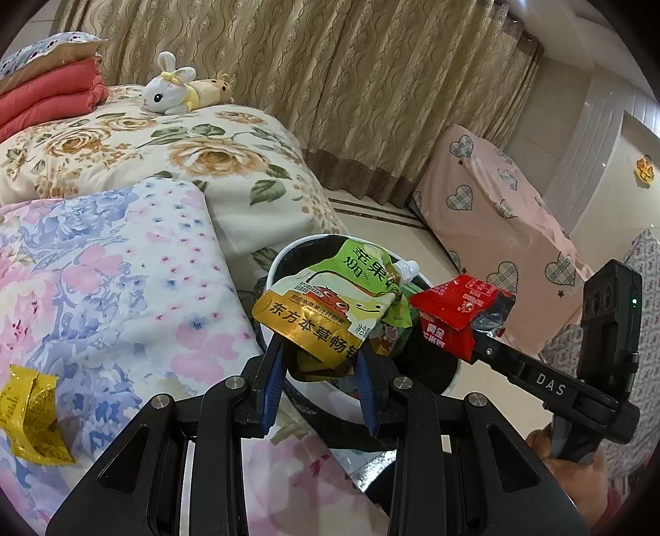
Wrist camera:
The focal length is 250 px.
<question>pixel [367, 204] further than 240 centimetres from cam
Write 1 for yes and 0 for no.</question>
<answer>0</answer>
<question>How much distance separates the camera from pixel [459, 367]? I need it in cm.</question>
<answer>roughly 20 centimetres</answer>
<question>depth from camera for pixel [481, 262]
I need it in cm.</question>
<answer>roughly 130 centimetres</answer>
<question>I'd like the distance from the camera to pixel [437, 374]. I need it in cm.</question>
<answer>roughly 22 centimetres</answer>
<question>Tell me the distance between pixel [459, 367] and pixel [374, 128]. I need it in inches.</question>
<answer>roughly 65 inches</answer>
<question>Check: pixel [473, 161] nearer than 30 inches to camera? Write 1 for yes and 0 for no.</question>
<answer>0</answer>
